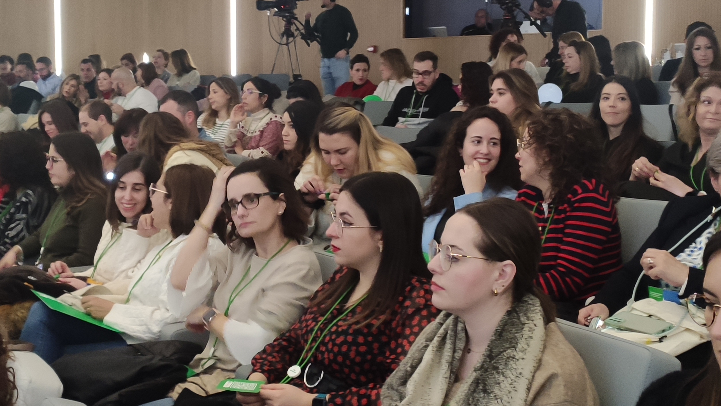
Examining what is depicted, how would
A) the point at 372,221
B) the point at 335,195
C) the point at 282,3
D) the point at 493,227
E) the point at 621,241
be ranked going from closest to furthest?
the point at 493,227 → the point at 372,221 → the point at 621,241 → the point at 335,195 → the point at 282,3

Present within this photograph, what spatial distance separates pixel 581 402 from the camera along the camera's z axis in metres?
1.86

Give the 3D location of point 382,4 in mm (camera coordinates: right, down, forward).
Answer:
(275, -2543, 11556)

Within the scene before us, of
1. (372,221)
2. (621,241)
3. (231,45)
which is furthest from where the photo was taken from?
(231,45)

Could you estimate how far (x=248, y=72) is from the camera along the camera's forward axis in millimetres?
13306

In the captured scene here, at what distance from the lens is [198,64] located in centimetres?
1417

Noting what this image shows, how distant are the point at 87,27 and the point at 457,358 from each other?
14.7m

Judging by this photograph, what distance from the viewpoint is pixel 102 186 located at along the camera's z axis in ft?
14.8

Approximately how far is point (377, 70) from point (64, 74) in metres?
7.00

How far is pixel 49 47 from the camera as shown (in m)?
16.1

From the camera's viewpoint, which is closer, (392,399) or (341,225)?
(392,399)

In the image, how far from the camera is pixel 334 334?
8.26ft

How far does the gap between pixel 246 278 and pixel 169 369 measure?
16.5 inches

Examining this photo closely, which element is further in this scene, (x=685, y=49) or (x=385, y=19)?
(x=385, y=19)

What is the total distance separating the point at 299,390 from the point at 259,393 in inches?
4.2

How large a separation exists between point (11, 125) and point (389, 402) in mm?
6950

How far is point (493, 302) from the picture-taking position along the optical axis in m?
2.03

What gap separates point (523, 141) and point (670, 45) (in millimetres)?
6331

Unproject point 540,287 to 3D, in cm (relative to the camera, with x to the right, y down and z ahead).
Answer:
(43, 20, 217)

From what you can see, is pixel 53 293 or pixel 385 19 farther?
pixel 385 19

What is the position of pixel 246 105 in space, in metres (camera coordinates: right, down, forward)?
(-0.86, -0.73, 6.77)

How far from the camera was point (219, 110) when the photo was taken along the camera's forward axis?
712 cm

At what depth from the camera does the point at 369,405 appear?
2281mm
